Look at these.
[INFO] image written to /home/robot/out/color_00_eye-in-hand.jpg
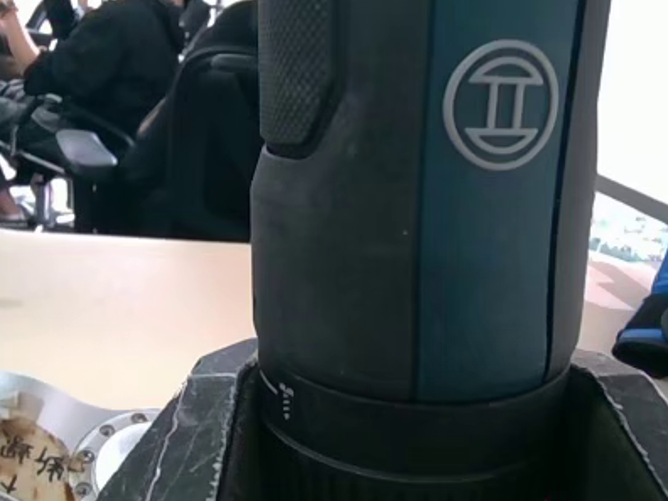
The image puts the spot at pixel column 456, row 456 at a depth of 7 cm.
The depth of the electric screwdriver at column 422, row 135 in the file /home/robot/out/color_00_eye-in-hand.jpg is 6 cm.
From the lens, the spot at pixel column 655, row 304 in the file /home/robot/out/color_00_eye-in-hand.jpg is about 56 cm away.
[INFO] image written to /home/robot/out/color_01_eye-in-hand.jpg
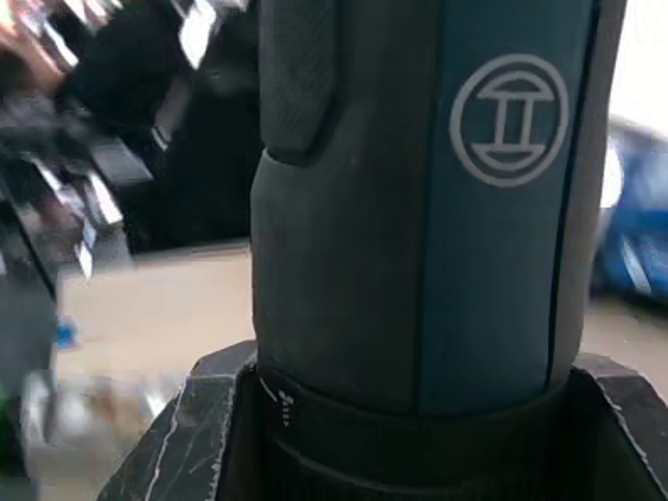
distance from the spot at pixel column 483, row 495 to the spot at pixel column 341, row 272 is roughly 3 cm
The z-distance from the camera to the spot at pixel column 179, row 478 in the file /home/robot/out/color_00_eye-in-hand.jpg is 6 cm.
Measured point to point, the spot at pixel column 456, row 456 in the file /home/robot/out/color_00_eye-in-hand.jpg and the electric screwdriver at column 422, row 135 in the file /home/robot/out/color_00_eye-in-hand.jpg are 3 cm apart.
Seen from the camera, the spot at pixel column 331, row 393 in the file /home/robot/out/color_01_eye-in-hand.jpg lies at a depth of 7 cm.
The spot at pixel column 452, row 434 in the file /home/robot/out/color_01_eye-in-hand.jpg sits 7 cm from the camera.
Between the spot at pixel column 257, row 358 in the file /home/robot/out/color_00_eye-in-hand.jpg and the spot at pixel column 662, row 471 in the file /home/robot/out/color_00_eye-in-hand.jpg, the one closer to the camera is the spot at pixel column 662, row 471 in the file /home/robot/out/color_00_eye-in-hand.jpg.
